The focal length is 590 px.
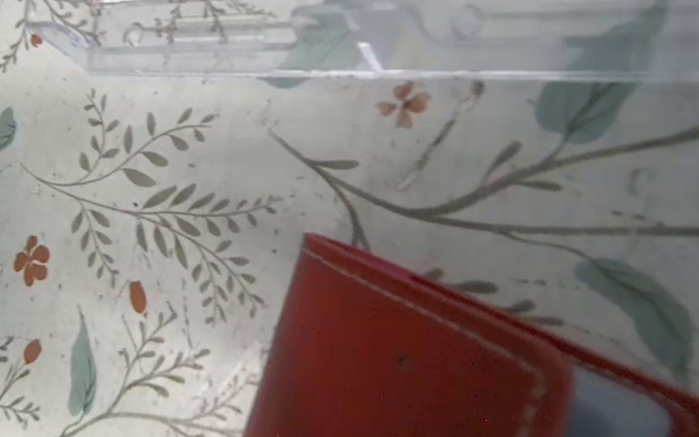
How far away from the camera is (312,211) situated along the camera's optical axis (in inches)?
6.20

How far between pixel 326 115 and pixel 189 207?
0.155 feet

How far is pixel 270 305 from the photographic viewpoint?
159 millimetres

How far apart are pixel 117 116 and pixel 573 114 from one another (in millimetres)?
125

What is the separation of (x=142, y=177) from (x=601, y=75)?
0.12 m

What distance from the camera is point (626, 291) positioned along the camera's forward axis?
0.457 ft

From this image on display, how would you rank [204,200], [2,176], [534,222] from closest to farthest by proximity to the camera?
[534,222] → [204,200] → [2,176]

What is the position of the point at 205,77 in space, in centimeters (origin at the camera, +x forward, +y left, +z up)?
(16.9, 4.3, 3.9)

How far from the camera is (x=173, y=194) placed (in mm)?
170

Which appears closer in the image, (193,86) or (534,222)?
(534,222)

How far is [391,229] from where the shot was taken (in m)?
0.15

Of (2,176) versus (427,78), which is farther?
(2,176)

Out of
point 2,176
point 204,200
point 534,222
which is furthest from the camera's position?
point 2,176

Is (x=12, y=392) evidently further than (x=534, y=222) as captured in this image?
Yes

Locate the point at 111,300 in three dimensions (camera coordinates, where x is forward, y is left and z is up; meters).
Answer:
(0.174, 0.075, -0.025)

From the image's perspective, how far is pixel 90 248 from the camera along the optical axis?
0.18 m

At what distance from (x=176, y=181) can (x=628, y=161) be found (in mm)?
110

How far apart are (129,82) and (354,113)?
76 mm

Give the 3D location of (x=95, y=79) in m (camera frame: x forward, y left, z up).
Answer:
(0.182, 0.085, 0.044)

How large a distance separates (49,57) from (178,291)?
0.315ft

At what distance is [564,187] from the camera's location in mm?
143

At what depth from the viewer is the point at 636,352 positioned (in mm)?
138

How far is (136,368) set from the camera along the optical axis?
0.555 ft
